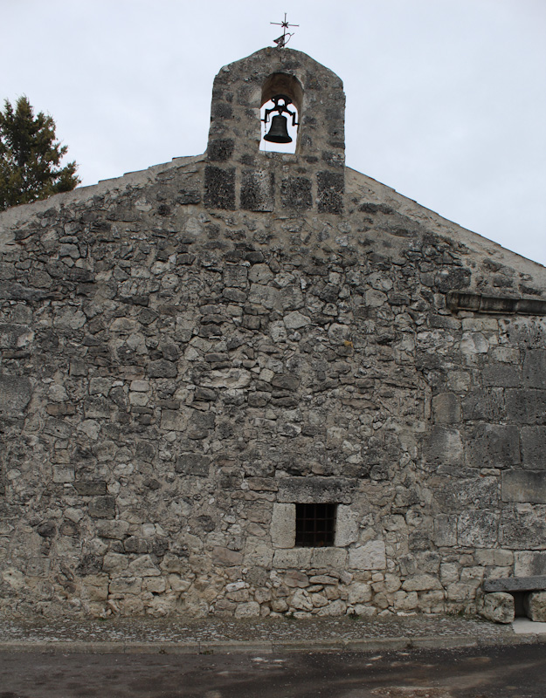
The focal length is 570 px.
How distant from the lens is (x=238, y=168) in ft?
21.5

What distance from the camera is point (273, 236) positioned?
6.46m

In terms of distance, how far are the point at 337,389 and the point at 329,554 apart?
1.72m

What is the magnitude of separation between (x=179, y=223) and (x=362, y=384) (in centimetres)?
267

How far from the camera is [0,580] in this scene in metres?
5.53

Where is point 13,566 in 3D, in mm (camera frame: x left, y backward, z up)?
(2509, -5555, -2108)

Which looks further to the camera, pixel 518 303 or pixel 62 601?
pixel 518 303

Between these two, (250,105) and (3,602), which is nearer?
(3,602)

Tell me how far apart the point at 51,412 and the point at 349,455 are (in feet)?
10.2

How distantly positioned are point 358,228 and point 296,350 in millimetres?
1657

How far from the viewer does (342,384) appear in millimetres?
6254

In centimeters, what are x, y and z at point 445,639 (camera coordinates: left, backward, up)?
(-164, -548, -277)

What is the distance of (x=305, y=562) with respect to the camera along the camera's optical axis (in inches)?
233

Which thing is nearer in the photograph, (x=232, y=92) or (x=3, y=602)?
(x=3, y=602)

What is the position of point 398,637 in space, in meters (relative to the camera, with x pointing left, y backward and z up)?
(-1.20, -5.48, -2.75)

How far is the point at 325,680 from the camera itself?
4.61 metres

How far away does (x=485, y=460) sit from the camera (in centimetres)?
631

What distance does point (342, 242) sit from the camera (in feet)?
21.6

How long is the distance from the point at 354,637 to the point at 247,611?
1079 mm

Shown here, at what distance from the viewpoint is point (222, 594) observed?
227 inches

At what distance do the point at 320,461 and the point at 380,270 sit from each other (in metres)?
2.26
